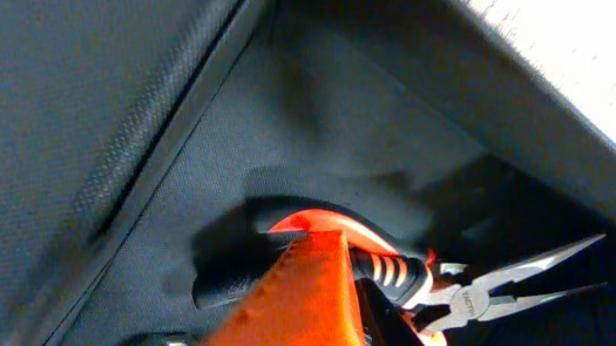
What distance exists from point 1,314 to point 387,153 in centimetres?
12.9

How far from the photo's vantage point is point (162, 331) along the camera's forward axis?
0.159 m

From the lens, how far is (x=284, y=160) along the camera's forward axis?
15.1 cm

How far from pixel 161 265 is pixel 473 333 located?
151 millimetres

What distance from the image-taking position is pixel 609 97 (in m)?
0.175

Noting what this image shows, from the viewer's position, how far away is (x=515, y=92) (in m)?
0.090

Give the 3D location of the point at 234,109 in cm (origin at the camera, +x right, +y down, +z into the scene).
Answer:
(-2.7, -2.4, 14.3)

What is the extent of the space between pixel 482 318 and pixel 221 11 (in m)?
0.151

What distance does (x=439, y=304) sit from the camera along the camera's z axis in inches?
5.89

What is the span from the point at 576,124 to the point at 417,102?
0.244 ft

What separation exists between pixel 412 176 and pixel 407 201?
0.011 meters

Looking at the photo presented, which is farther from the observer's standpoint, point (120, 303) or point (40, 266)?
point (120, 303)

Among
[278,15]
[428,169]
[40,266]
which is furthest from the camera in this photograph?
[428,169]

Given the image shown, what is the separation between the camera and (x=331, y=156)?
154 millimetres

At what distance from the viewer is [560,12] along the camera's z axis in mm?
159

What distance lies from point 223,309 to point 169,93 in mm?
119

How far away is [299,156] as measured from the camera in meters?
0.151

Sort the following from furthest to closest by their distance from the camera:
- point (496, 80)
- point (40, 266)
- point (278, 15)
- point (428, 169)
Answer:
1. point (428, 169)
2. point (278, 15)
3. point (496, 80)
4. point (40, 266)

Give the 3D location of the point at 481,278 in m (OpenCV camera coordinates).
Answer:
(0.067, 0.041, 0.146)

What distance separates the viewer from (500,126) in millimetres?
124

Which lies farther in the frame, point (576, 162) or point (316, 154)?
point (316, 154)

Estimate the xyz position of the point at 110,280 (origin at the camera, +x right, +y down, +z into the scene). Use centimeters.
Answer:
(-7.6, 4.2, 15.0)
